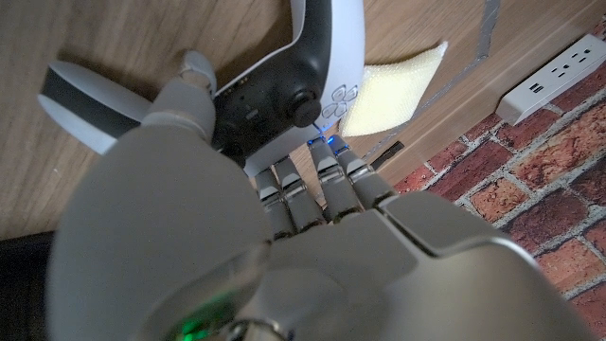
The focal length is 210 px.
estimated depth of the surface at [454, 119]: 15.8 inches
depth reading for the surface at [378, 37]: 6.9 inches
range to the yellow sponge at pixel [393, 85]: 7.8 inches
depth of the surface at [264, 112]: 4.5 inches
depth to the surface at [51, 29]: 3.6 inches
the surface at [520, 113] distance to camera: 15.8 inches
